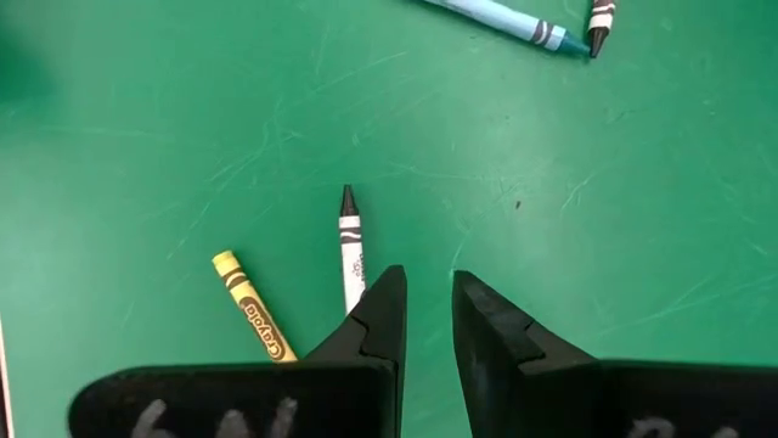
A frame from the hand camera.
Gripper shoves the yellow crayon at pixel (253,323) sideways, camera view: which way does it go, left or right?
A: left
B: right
A: left
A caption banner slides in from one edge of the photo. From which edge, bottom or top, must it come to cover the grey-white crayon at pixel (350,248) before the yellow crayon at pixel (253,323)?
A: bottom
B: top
B: top
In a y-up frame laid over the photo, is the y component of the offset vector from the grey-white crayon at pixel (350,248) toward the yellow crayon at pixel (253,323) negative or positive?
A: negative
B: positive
A: negative
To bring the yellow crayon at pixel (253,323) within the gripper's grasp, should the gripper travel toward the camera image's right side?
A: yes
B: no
B: no
